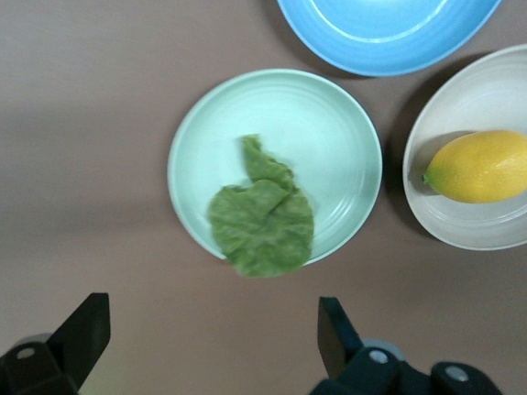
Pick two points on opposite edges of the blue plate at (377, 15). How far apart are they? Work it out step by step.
Actual span: about 16.9 cm
Edges: (285, 15), (489, 15)
Span in pixels = 489 - 285 = 204 px
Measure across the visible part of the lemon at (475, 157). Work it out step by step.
Actual span: about 6.2 cm
Edges: (475, 132), (475, 202)
Span in pixels = 202 - 132 = 70 px
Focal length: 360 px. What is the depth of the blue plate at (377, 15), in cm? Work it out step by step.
Distance = focal length * actual span / span in pixels = 360 * 16.9 / 204 = 29.8 cm
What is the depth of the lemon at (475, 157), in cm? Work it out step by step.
Distance = focal length * actual span / span in pixels = 360 * 6.2 / 70 = 31.9 cm
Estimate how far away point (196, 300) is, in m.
0.412
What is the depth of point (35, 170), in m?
0.357
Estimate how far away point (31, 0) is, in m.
0.306
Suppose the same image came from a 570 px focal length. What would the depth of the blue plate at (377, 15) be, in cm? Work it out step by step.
Distance = focal length * actual span / span in pixels = 570 * 16.9 / 204 = 47.2 cm
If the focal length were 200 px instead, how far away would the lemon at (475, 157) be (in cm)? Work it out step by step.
Distance = focal length * actual span / span in pixels = 200 * 6.2 / 70 = 17.7 cm
